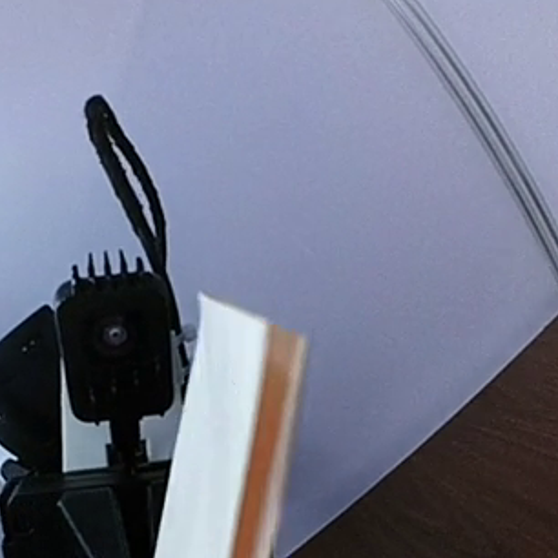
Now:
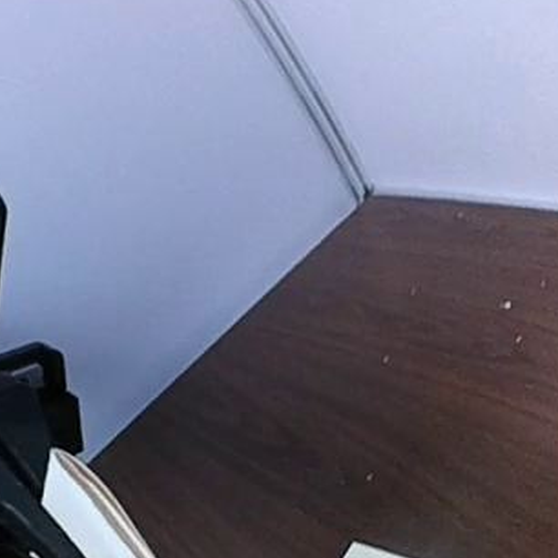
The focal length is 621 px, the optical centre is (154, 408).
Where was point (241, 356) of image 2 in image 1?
[452, 457]
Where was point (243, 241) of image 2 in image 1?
[456, 336]
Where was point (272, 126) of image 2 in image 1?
[485, 217]
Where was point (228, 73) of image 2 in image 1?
[442, 161]
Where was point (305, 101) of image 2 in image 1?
[516, 190]
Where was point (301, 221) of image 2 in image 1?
[513, 316]
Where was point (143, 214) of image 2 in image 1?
[359, 305]
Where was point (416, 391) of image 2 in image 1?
out of view
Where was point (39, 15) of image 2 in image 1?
[255, 99]
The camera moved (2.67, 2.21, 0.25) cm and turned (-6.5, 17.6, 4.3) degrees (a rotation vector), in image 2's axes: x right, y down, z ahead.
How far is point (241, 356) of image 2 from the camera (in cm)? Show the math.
Match in image 1: (452, 457)
Lens distortion: too large to triangulate
Depth: about 77.8 cm
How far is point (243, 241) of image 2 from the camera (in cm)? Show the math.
Match in image 1: (456, 336)
Lens distortion: too large to triangulate
Depth: about 88.9 cm
